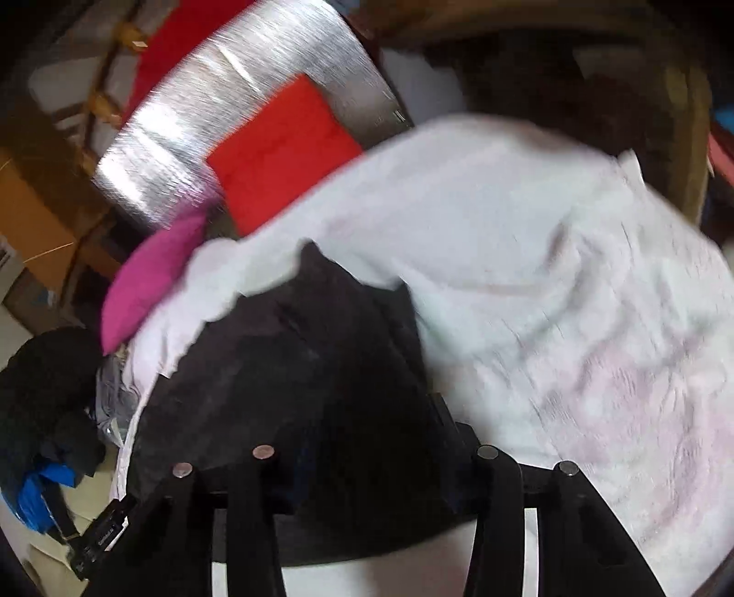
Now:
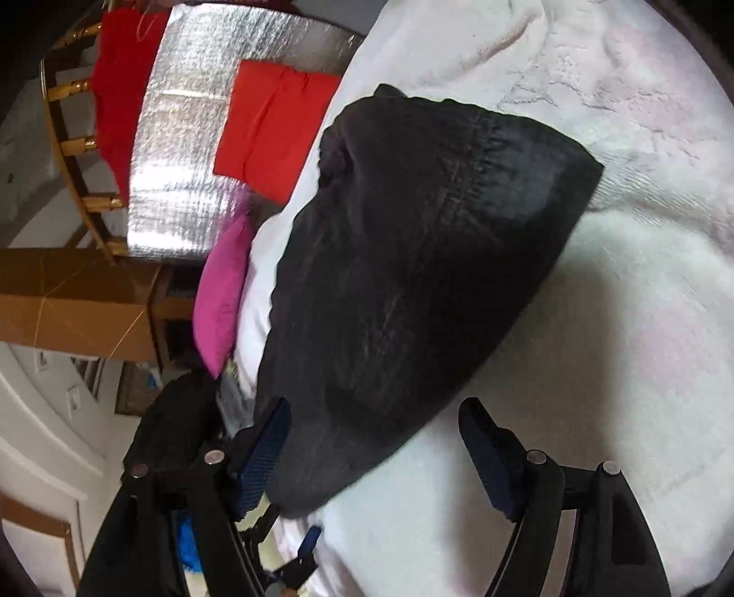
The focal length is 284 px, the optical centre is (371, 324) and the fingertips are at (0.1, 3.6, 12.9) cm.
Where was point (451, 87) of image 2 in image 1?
[437, 303]
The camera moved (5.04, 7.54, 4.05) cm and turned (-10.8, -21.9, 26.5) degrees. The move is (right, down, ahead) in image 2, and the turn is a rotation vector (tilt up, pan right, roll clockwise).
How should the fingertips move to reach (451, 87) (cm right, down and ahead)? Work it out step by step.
In image 1: (437, 303)
Lens distortion: too large to triangulate
Depth ~ 15.1 cm
Right of the camera ~ 6.0 cm
Down from the camera ~ -17.8 cm
Offset = (right, down, depth) - fingertips = (6.0, -17.8, 15.1) - (0.1, 3.6, 12.9) = (5.9, -21.4, 2.2) cm
Between the fingers? no
